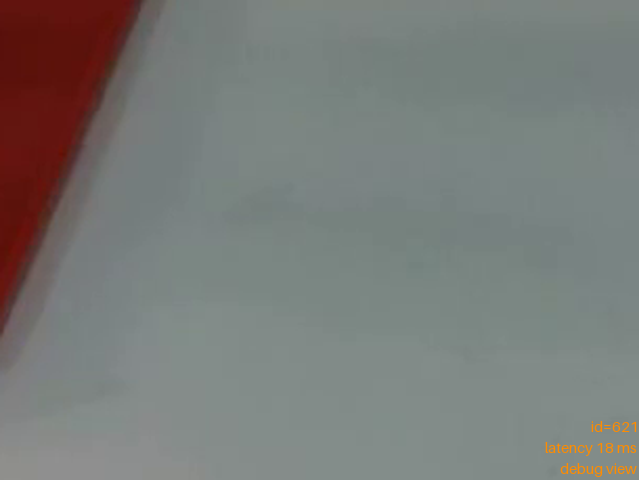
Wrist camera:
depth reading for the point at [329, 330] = 0.51 meters
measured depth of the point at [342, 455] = 0.47 meters
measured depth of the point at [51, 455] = 0.48 meters
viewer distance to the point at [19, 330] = 0.53 meters
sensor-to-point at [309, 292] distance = 0.53 meters
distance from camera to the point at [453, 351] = 0.50 meters
